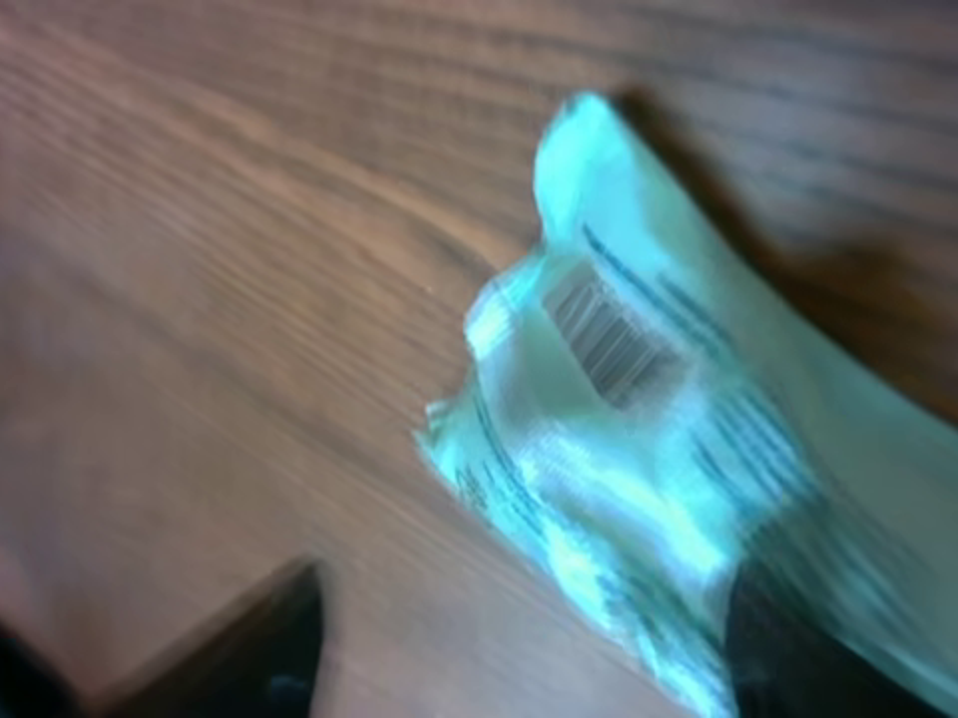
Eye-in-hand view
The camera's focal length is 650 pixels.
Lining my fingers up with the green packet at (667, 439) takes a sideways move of 2.1 cm right.
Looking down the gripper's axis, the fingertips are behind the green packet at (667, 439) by 0.9 cm.
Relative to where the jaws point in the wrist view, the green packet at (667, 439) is 2.1 cm up.
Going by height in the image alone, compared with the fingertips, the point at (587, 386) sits higher.
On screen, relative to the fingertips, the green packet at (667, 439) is higher.
